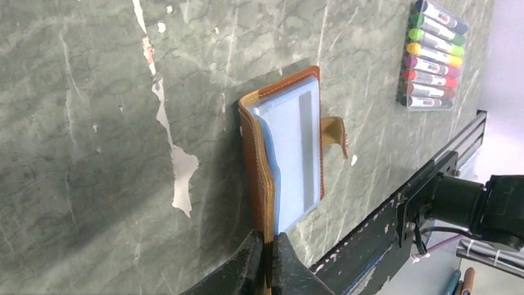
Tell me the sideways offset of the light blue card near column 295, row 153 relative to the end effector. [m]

0.012 metres to the right.

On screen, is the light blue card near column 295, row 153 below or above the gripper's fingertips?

Above.

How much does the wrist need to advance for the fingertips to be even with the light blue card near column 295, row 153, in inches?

3.1 inches.

